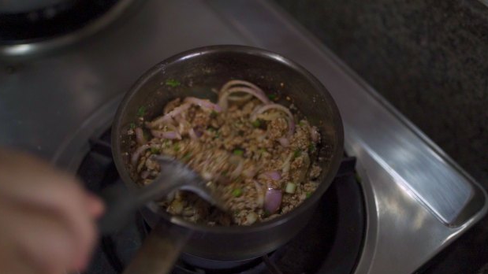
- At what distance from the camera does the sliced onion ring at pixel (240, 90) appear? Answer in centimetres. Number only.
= 64.3
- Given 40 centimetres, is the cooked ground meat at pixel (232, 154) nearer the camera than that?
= nope
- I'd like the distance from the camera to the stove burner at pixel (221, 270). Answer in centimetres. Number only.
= 60.0
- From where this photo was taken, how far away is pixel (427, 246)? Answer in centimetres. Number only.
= 60.2
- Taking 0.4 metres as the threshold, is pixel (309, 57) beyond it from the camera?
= yep
